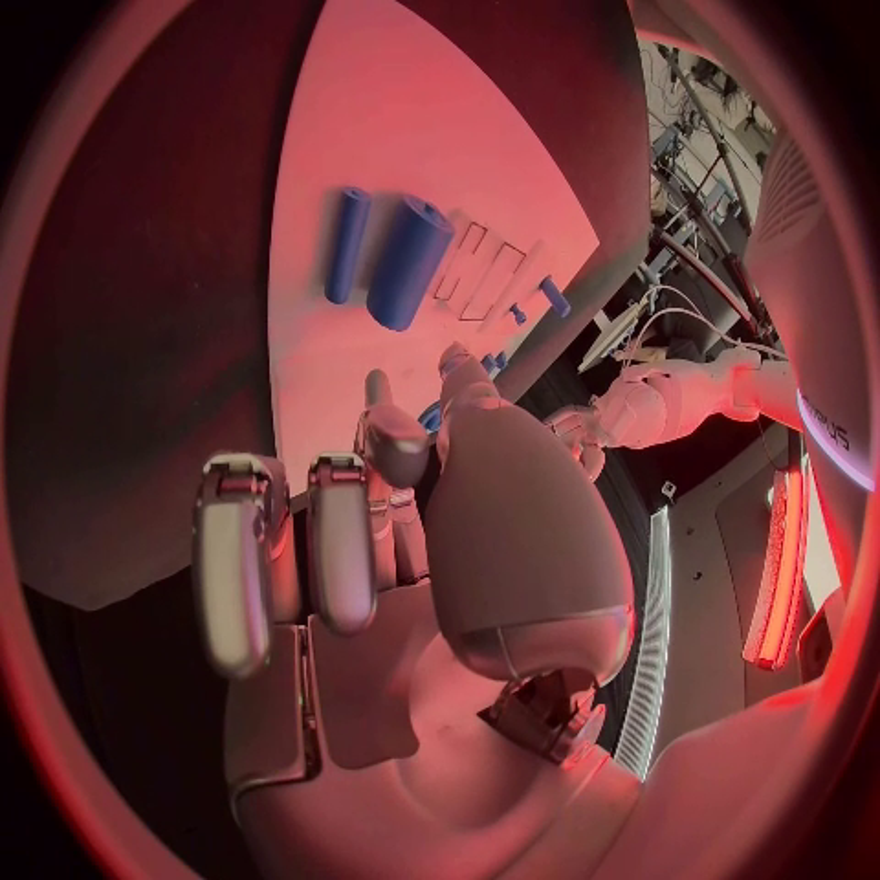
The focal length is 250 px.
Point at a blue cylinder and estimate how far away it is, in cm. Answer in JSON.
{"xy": [420, 237], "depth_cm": 10.9}
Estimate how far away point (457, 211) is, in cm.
13.7
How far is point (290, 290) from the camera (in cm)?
11.5
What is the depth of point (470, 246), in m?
0.153
